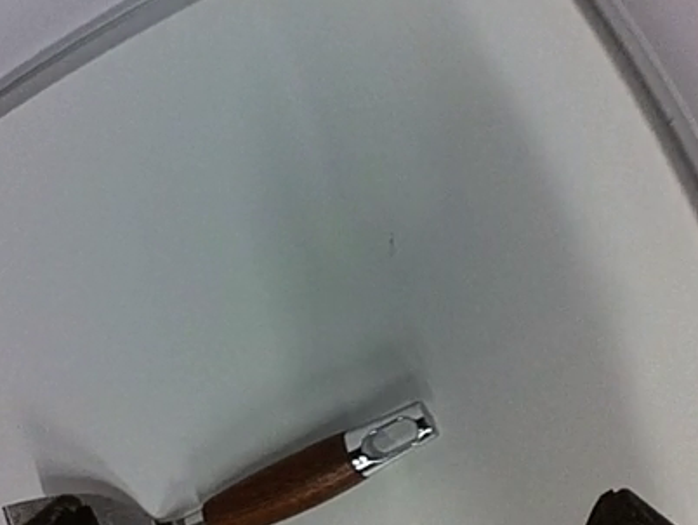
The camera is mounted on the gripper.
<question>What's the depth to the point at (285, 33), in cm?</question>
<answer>32.0 cm</answer>
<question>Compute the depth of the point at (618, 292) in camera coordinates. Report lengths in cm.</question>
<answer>24.6 cm</answer>
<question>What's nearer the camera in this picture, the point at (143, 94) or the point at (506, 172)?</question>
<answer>The point at (506, 172)</answer>
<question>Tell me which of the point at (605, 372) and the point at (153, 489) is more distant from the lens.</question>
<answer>The point at (153, 489)</answer>
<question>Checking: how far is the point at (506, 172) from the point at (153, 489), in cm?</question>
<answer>23.5 cm</answer>
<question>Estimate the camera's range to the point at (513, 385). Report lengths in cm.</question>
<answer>25.0 cm</answer>
